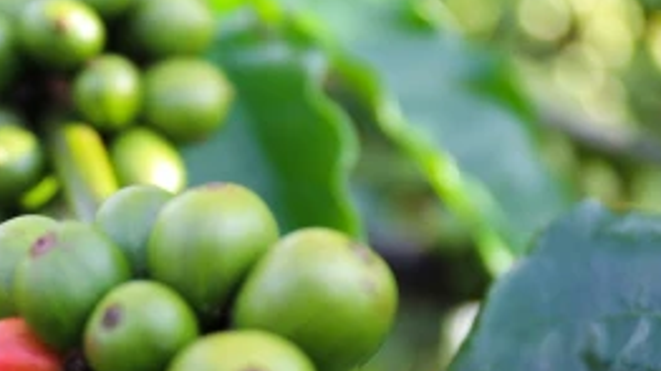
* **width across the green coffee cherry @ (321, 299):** 13 millimeters
